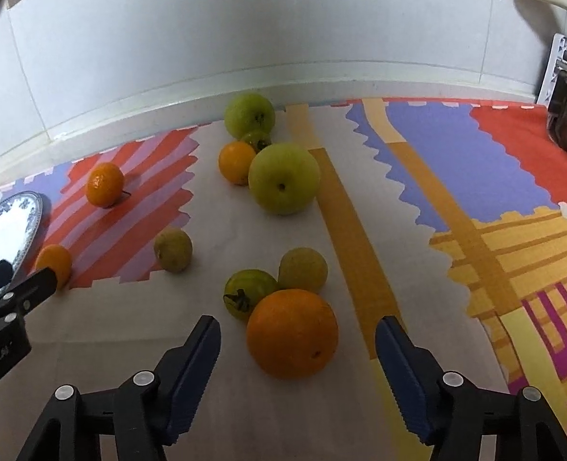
Please report the distance between the lens and point (227,293). [cm] 14.4 centimetres
Please report the distance between the lens and point (165,274). [cm] 18.2 centimetres
Please report the distance between the lens and point (392,42). [cm] 27.2 centimetres
